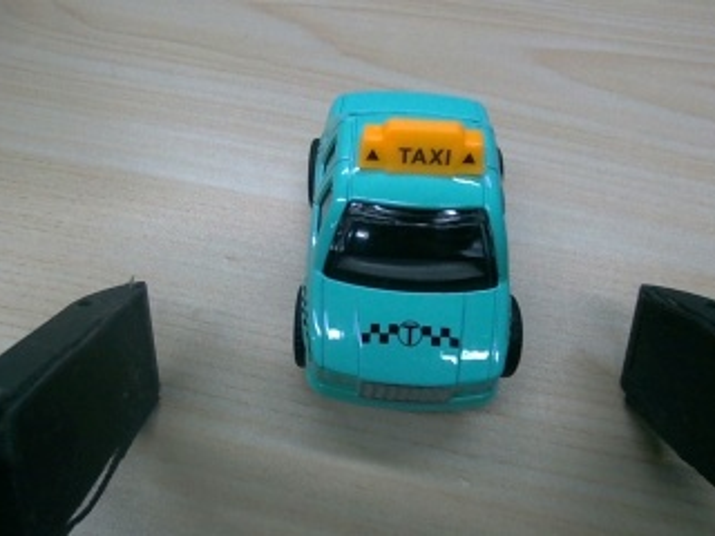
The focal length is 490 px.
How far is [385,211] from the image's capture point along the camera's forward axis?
0.072 m

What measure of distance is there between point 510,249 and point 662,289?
0.037 metres

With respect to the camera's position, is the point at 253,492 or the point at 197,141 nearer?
the point at 253,492

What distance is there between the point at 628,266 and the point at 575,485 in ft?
0.168

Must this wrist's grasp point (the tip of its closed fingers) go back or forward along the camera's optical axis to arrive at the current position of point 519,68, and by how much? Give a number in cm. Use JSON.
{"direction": "forward", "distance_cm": 3.0}

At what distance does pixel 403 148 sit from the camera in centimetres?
7.1

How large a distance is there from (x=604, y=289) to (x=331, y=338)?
72mm

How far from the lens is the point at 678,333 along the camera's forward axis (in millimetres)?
74

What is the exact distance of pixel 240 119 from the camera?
0.131 meters

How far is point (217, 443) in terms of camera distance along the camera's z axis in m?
0.093

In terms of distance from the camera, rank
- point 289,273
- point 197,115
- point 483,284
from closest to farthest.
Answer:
point 483,284 < point 289,273 < point 197,115

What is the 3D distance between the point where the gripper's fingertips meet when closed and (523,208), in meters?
0.041

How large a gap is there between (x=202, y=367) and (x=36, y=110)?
0.092 meters

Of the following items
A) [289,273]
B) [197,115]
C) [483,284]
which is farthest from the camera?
[197,115]

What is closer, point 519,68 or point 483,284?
point 483,284

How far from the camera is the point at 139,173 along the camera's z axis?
0.122 metres

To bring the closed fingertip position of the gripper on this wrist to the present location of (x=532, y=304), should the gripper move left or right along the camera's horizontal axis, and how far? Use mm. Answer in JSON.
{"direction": "right", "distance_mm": 33}

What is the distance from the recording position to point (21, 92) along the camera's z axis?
135 millimetres

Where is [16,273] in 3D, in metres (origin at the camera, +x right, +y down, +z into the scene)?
(-0.078, 0.001, 0.109)

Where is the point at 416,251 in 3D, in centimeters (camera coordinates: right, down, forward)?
(0.9, -0.2, 7.2)

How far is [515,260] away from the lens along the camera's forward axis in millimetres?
113

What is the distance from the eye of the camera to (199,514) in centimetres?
8.8

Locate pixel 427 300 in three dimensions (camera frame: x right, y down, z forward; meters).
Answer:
(0.011, 0.005, 0.077)

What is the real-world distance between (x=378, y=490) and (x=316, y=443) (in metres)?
0.014

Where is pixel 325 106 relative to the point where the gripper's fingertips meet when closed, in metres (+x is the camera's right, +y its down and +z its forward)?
(-0.015, -0.051, 0.022)

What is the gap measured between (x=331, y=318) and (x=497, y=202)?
30 millimetres
